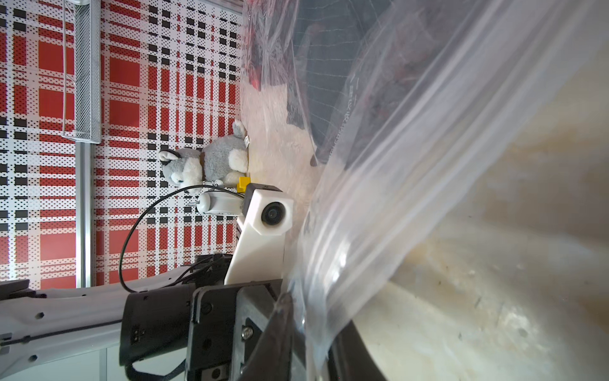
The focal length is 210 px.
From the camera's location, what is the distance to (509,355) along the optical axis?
96mm

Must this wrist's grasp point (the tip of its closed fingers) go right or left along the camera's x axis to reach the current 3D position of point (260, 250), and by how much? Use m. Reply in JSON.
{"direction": "left", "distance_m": 0.039}

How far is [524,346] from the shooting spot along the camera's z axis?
92mm

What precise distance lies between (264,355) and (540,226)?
0.116 metres

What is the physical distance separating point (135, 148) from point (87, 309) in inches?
21.69

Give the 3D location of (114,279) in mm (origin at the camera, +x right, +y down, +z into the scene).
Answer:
(-579, 259, 647)

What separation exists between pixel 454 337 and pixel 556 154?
96mm

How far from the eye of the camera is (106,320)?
235mm

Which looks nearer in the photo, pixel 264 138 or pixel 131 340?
pixel 131 340

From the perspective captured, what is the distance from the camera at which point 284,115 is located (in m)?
0.328

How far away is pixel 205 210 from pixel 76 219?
0.365 m

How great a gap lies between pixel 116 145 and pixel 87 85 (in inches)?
6.00

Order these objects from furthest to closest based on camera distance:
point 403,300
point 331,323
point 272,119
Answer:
point 272,119 → point 403,300 → point 331,323

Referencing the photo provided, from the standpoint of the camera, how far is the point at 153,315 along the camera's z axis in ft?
0.631

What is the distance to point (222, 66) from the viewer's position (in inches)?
29.10

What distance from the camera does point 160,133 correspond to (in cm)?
67.3

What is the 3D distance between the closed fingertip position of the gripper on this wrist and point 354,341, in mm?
34

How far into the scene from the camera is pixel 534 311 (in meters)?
0.090

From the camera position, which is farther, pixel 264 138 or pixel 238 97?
pixel 238 97

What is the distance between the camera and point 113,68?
24.10 inches

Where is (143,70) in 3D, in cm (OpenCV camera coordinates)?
(-49.1, -33.0, 64.3)

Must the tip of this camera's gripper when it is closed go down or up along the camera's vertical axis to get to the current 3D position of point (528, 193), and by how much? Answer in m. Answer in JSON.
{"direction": "up", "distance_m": 0.048}

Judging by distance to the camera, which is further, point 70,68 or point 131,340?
point 70,68

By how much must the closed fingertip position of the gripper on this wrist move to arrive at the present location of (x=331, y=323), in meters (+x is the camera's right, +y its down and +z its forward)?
(0.008, -0.006, -0.020)

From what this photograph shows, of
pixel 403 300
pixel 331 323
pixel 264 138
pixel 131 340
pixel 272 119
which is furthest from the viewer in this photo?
pixel 264 138

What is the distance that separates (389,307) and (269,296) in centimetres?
8.8

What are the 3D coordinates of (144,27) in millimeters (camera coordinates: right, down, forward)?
(-483, -447, 637)
